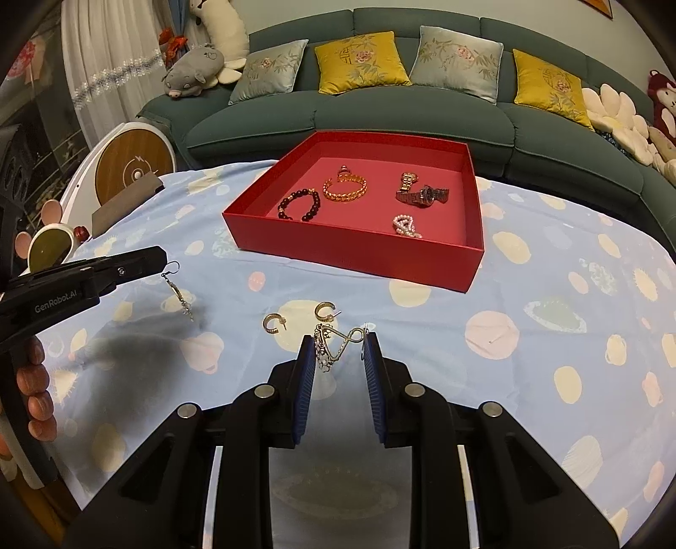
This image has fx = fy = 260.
depth reading for pixel x=316, y=107 (cm) = 82
pixel x=248, y=124 range from camera (cm) = 88
pixel x=206, y=142 z distance from camera (cm) = 96
pixel x=350, y=458 camera range (cm) = 13
est. distance pixel x=248, y=124 to pixel x=251, y=300 (cm) = 95
range to pixel x=204, y=387 (cm) = 17
